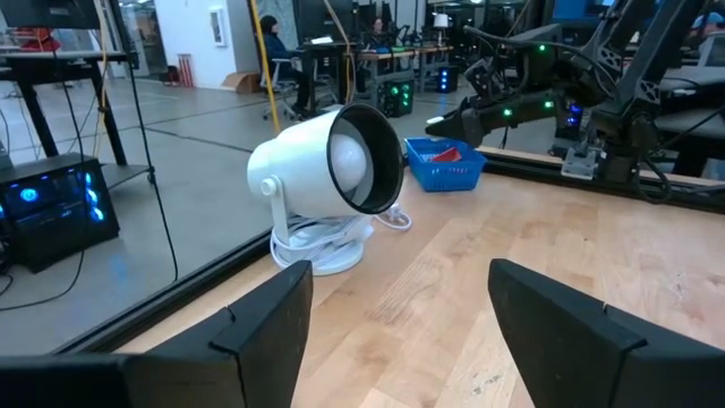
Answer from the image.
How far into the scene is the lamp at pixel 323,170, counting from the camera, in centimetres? 32.1 centimetres.
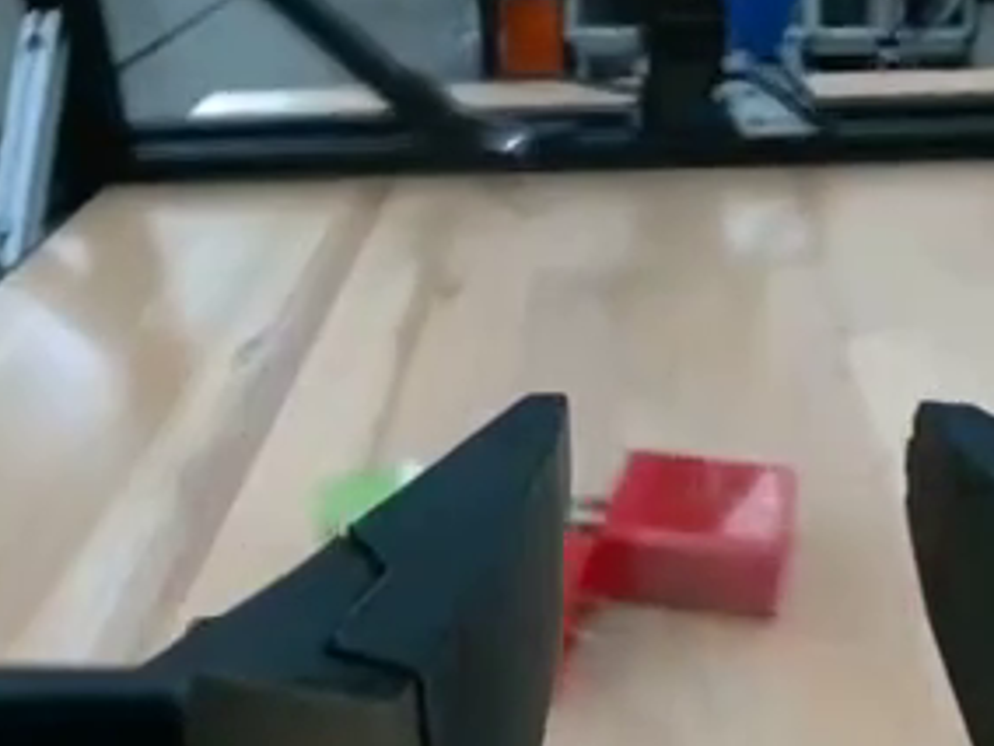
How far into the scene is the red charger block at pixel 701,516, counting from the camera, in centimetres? 34.4 centimetres.
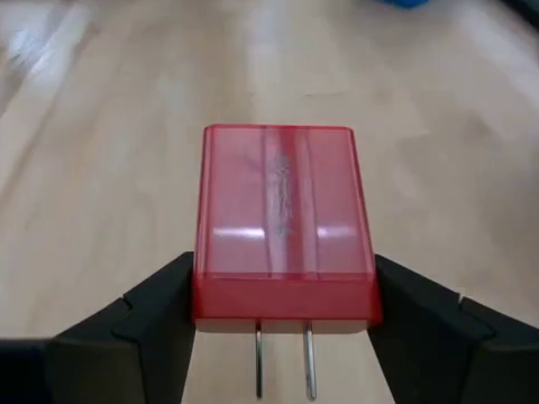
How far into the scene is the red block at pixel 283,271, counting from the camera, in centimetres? 8.5 centimetres.
